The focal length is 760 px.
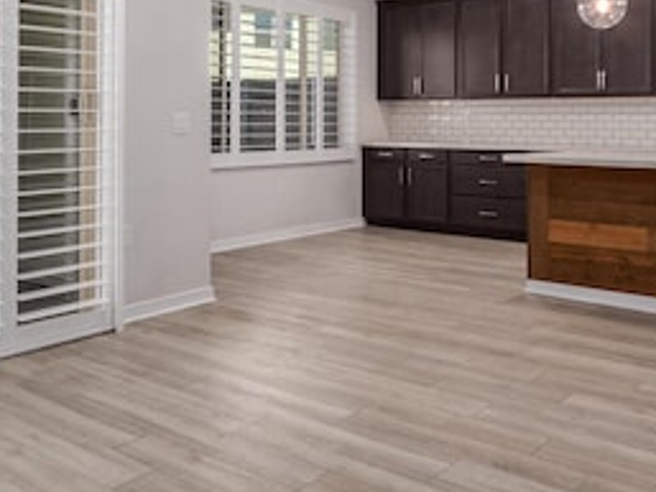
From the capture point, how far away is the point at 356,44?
26.5 feet

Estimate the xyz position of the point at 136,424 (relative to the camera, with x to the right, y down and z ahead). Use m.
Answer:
(-0.74, 0.67, 2.99)

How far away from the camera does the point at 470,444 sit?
9.46 ft

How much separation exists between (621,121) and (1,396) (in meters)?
6.05

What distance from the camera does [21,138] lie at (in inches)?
155

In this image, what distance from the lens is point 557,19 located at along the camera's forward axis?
7.20 meters

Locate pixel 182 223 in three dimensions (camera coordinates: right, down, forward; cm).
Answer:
(-90, -16, 464)

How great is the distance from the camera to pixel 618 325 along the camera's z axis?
453 cm

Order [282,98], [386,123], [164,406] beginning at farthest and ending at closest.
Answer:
[386,123] → [282,98] → [164,406]

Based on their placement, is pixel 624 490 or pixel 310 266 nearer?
pixel 624 490

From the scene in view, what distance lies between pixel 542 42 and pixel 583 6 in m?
2.68

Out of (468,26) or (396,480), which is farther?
(468,26)

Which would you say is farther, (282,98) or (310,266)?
(282,98)

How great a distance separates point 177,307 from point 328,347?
1138 mm

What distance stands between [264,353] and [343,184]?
4.46 m

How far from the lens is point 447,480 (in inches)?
103

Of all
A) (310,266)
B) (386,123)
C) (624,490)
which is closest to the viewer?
(624,490)

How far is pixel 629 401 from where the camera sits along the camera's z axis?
3.34 metres

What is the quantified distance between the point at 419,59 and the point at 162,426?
19.7 feet

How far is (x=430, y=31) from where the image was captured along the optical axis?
7.98m

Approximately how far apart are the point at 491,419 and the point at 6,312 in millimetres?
2327

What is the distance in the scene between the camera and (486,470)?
2.68 m

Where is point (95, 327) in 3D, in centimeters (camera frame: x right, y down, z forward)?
(-127, 43, 417)
